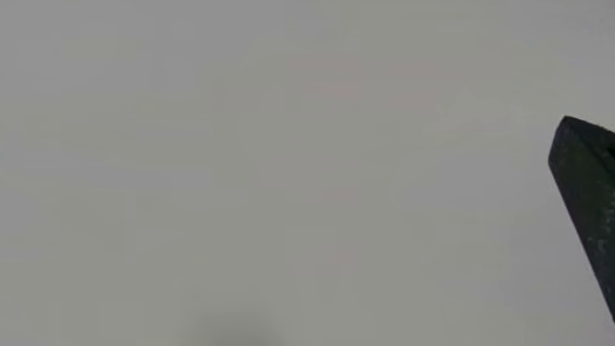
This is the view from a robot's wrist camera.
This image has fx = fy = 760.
range the spot at pixel (483, 5) to the spot at pixel (562, 236) (millimetres)	135
camera range to the spot at pixel (208, 30) (millimetres)	319
the spot at pixel (78, 223) to the spot at pixel (53, 42) straight line (millimetres)	102
estimated depth of the spot at pixel (562, 236) (millimetres)	257
